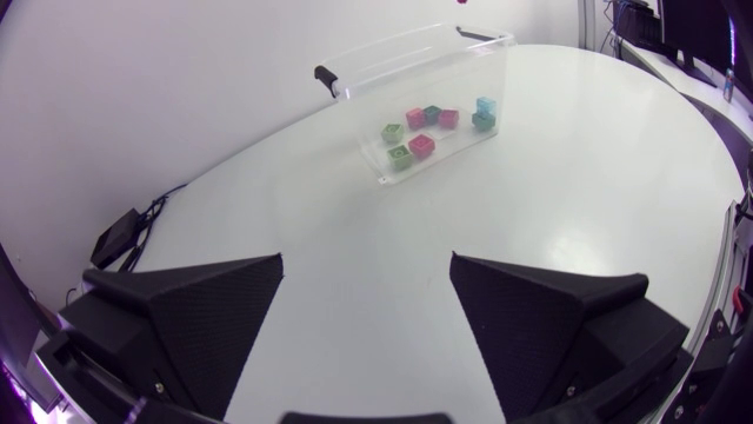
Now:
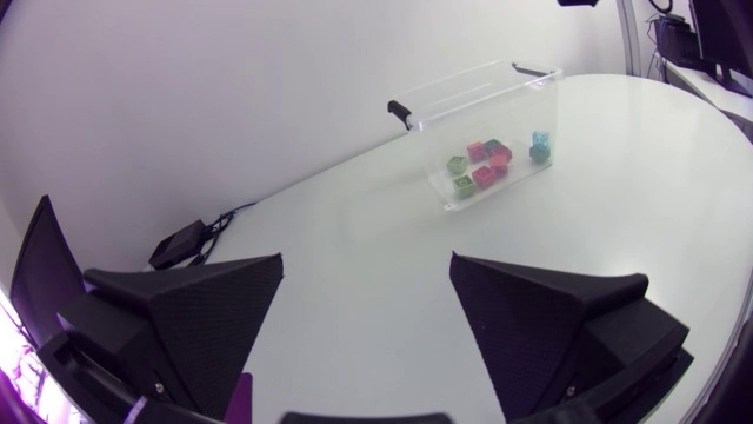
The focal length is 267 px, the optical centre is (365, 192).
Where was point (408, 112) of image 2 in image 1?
[335, 78]
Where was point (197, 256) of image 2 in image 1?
[133, 248]
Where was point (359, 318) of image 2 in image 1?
[295, 309]
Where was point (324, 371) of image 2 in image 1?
[266, 370]
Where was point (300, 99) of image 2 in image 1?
[226, 70]
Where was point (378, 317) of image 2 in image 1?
[314, 307]
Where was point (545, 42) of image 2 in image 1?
[492, 10]
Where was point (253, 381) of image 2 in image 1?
hidden
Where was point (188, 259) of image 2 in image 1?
[126, 253]
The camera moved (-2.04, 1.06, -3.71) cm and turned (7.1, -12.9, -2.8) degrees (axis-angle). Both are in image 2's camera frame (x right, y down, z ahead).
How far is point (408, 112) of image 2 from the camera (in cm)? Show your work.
In image 1: (335, 78)
Lens distortion: too large to triangulate
Depth by eye: about 35.3 cm
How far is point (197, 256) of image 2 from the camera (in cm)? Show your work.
In image 1: (133, 248)
Lens distortion: too large to triangulate
Depth by eye: about 66.6 cm
